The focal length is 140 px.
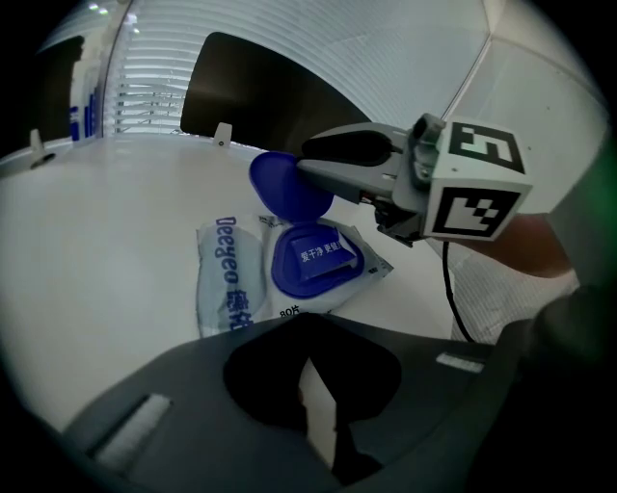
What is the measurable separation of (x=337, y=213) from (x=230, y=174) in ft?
0.721

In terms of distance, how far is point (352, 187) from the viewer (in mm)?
118

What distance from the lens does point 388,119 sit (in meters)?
0.430

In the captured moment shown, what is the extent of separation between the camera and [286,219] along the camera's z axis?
0.147m

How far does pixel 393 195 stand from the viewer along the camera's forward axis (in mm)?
99

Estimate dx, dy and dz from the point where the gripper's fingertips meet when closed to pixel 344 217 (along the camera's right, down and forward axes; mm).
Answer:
(69, -114, 197)

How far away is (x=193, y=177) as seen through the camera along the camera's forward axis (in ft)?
0.553

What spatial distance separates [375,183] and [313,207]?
71mm

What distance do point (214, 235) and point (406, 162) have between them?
171mm

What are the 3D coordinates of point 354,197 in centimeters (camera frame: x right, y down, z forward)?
(4.4, -4.6, 13.4)

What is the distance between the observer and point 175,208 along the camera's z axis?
0.408ft

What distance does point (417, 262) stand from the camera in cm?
34.2

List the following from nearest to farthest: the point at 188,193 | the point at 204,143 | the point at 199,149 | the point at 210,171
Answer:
the point at 188,193
the point at 210,171
the point at 199,149
the point at 204,143

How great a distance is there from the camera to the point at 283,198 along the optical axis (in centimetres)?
14.3

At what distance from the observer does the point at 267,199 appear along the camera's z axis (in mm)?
136

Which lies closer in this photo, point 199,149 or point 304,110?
point 199,149

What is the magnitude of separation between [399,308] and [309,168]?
232 mm

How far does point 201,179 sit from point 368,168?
0.220m

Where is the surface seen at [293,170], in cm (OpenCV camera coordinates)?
(-1.6, -7.7, 14.2)

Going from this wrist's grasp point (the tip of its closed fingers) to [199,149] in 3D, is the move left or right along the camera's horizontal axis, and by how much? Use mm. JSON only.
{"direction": "left", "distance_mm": 236}

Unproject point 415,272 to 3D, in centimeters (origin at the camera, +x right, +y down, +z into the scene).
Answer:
(25.4, 6.5, 29.9)

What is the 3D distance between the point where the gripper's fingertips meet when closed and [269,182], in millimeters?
127

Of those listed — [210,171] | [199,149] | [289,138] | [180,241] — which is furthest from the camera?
[289,138]

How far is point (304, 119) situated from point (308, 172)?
32.6cm

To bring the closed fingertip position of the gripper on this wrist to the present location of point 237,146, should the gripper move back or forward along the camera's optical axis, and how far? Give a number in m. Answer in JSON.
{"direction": "forward", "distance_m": 0.199}

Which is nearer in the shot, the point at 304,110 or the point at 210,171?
the point at 210,171

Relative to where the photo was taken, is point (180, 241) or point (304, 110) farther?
point (304, 110)
